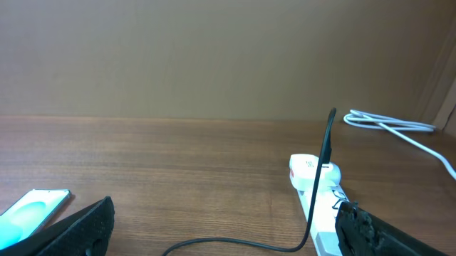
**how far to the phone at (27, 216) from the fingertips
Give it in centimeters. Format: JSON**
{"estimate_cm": 36}

